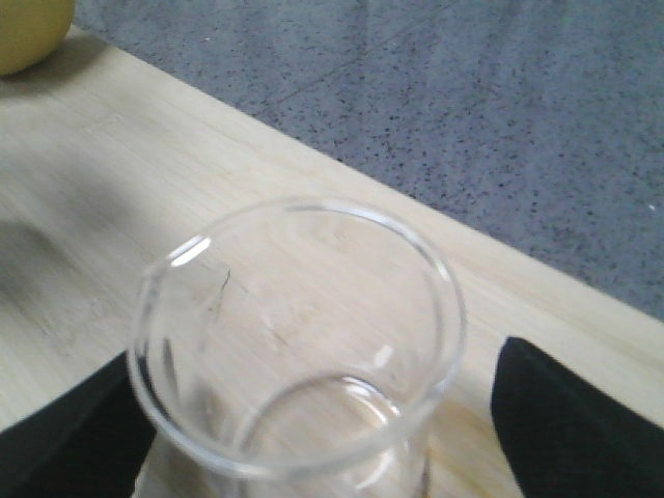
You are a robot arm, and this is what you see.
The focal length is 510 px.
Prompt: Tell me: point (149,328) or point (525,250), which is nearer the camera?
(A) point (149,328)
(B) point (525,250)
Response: (A) point (149,328)

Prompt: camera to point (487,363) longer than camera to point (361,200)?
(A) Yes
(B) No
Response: (B) No

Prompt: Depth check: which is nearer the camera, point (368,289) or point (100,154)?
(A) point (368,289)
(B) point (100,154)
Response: (A) point (368,289)

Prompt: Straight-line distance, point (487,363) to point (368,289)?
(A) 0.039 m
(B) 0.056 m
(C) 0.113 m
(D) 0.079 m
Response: (A) 0.039 m

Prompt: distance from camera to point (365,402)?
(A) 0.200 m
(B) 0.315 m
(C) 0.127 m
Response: (C) 0.127 m

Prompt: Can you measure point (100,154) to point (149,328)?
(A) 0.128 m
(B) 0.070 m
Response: (A) 0.128 m

